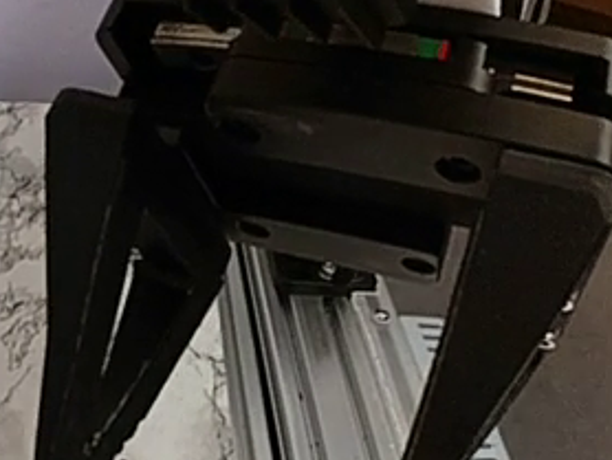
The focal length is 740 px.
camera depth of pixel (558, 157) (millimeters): 114
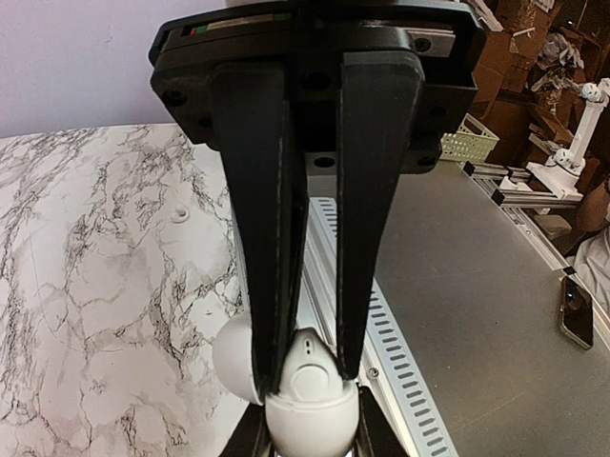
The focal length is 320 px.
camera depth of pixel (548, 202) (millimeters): 666
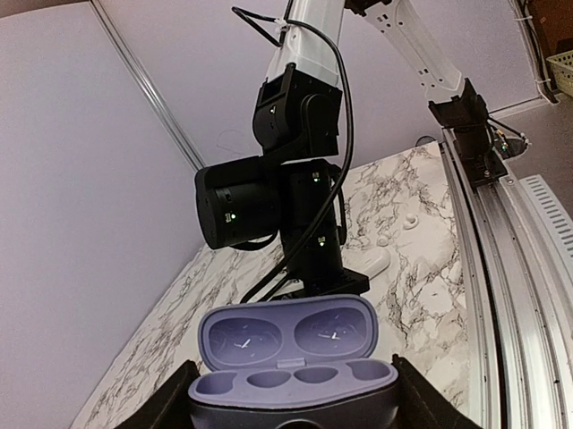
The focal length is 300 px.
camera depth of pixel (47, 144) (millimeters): 561
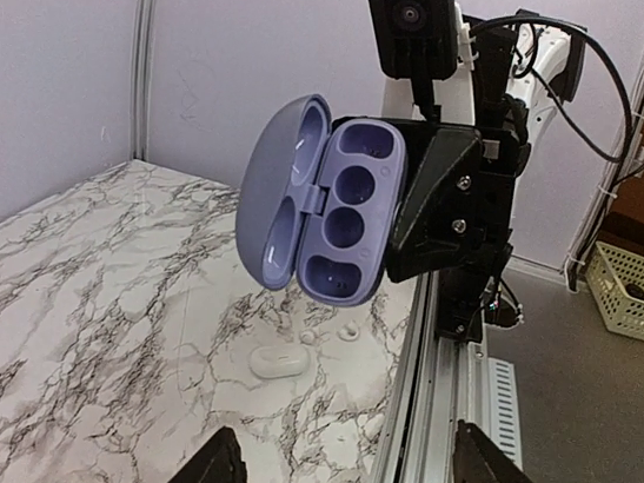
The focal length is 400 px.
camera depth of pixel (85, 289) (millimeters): 473
